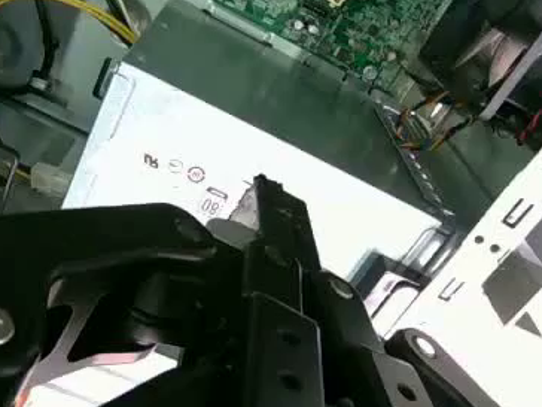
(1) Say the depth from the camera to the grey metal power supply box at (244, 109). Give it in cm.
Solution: 22.4 centimetres
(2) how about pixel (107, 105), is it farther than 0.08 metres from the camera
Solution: yep
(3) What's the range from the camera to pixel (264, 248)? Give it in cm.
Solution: 12.1 centimetres
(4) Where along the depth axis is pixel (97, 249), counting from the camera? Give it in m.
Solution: 0.096 metres
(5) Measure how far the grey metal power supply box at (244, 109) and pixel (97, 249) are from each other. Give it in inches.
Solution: 5.4 inches
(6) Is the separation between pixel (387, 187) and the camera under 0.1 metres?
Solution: nope
